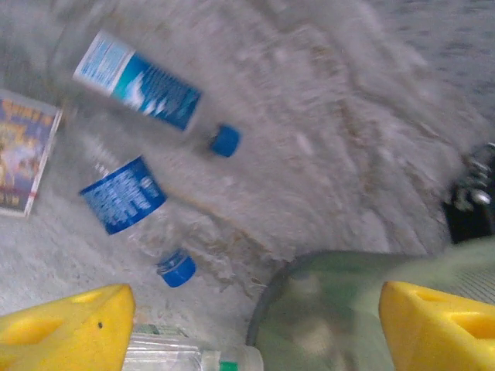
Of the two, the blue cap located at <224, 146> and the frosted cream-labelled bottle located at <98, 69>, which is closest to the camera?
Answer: the frosted cream-labelled bottle
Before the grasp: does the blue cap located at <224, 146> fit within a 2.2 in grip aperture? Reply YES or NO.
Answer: YES
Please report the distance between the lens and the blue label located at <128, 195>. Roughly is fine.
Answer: 9 in
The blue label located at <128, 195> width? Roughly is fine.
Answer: 2 in
